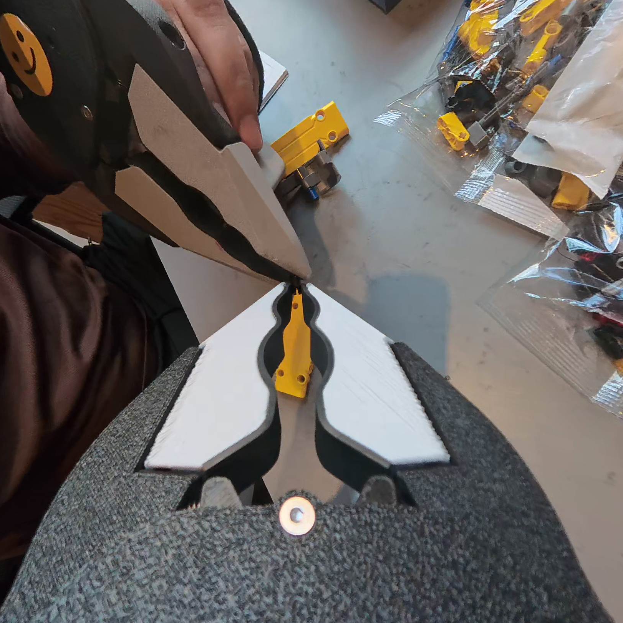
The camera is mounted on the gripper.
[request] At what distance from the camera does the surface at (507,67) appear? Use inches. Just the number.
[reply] 7.0
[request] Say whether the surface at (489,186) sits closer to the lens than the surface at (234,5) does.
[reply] Yes
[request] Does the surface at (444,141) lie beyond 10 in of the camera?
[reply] No
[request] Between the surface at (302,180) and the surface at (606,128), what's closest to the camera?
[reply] surface at (606,128)
